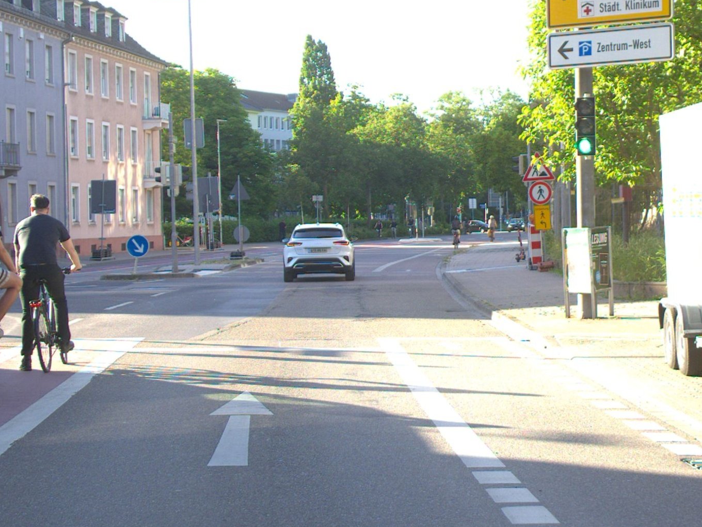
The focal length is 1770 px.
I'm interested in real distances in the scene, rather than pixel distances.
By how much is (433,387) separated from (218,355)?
4526 mm

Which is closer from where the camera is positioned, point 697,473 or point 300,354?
point 697,473

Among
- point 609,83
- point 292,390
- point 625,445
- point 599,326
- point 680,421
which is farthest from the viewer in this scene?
point 609,83

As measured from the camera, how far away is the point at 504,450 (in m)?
12.3

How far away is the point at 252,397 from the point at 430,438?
3351 millimetres

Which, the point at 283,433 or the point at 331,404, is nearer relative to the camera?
the point at 283,433

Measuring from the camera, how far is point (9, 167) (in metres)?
77.5

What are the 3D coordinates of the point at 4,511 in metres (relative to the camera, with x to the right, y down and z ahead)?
(-1.88, 1.33, 9.65)

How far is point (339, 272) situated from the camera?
44569 millimetres

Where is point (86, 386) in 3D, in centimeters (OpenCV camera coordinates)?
(-251, 117, 1695)

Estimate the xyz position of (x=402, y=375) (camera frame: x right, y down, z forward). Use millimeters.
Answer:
(534, 1145, 18234)

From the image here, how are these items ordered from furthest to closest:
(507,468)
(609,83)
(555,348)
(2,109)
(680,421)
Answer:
(2,109), (609,83), (555,348), (680,421), (507,468)

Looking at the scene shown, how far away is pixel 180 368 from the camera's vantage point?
19.2m

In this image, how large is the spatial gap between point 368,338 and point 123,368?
5.96m

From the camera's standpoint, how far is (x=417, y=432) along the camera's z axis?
13311mm

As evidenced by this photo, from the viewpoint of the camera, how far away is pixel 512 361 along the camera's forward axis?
65.3ft

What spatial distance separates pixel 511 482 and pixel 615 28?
14306mm

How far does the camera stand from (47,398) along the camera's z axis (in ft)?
52.4

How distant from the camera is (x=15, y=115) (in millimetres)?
79832

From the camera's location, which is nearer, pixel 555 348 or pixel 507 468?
pixel 507 468

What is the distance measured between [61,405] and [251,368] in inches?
165

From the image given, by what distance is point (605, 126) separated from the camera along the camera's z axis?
99.0ft

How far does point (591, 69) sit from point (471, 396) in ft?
30.8
